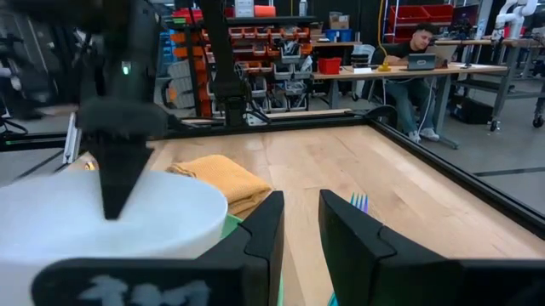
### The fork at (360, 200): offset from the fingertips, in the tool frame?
right by 115 millimetres, down by 149 millimetres and forward by 256 millimetres

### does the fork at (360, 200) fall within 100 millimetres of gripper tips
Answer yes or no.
no

